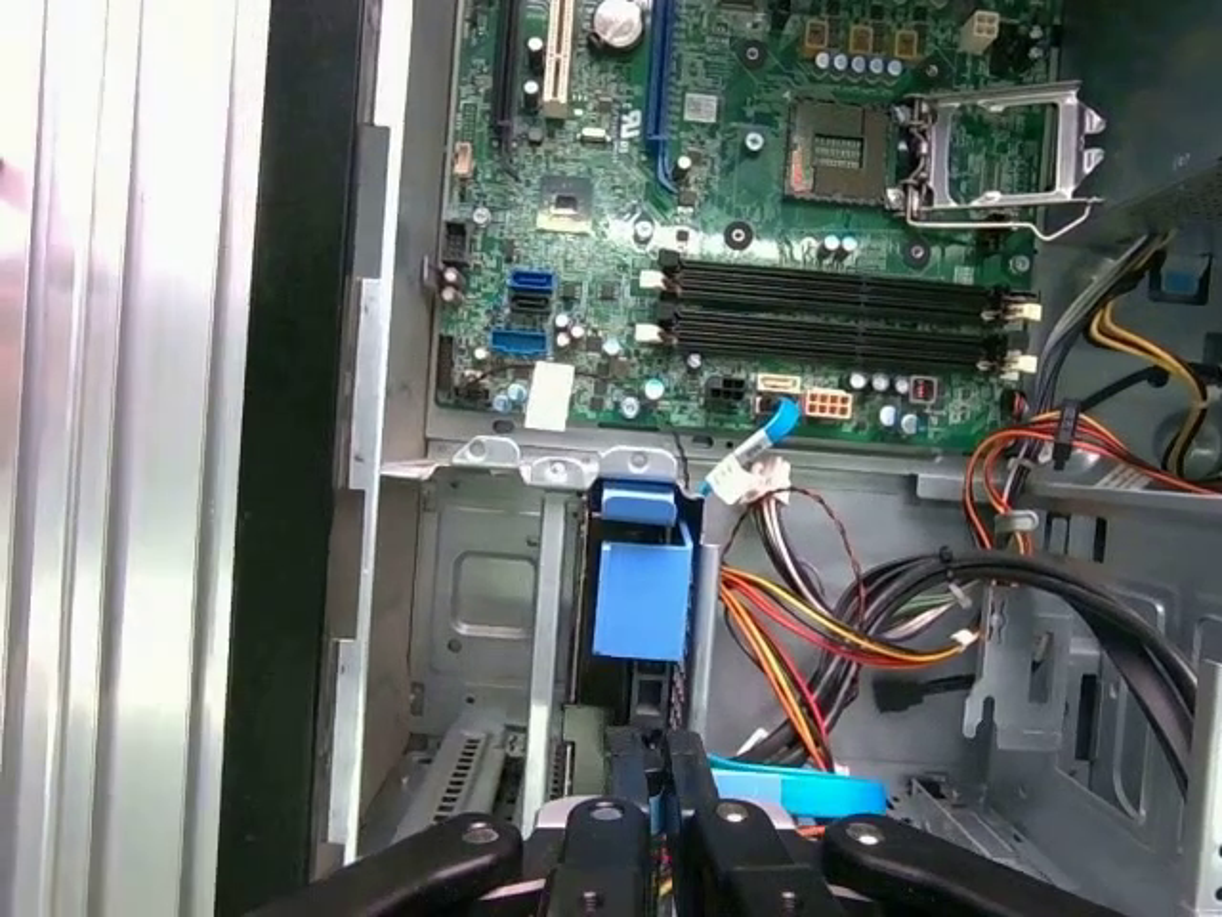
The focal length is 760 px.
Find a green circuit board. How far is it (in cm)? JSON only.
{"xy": [554, 195], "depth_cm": 30.6}
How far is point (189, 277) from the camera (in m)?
0.322
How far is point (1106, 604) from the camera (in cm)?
23.4
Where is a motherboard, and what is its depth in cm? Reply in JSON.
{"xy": [690, 180], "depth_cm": 30.8}
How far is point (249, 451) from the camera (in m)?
0.152
